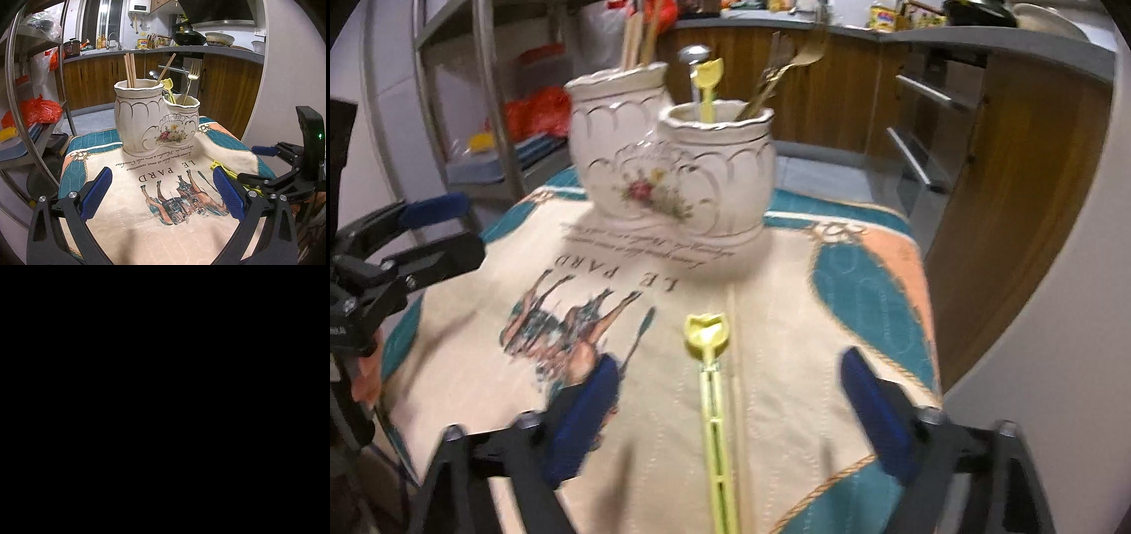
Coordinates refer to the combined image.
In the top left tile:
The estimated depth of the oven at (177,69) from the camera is 0.81 m.
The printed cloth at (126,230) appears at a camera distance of 0.12 m.
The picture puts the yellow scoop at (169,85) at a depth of 0.25 m.
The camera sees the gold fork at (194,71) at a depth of 0.27 m.
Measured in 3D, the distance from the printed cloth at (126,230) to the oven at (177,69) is 0.92 m.
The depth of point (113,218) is 0.13 m.
